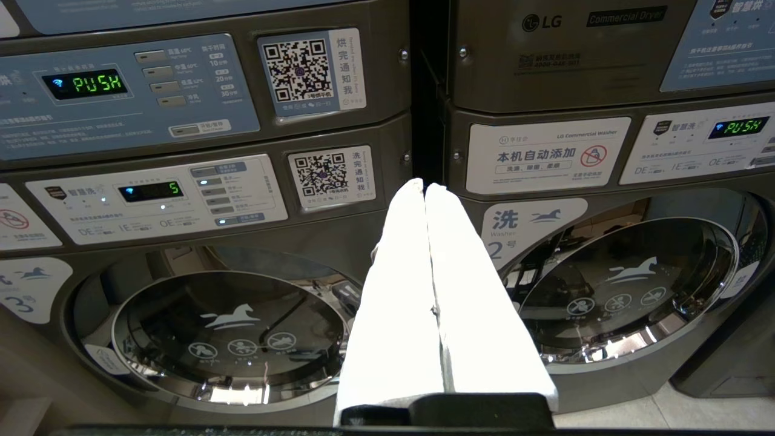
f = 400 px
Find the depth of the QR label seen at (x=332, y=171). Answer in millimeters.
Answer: 506 millimeters
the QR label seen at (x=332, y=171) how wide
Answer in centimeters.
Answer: 10.0 centimeters
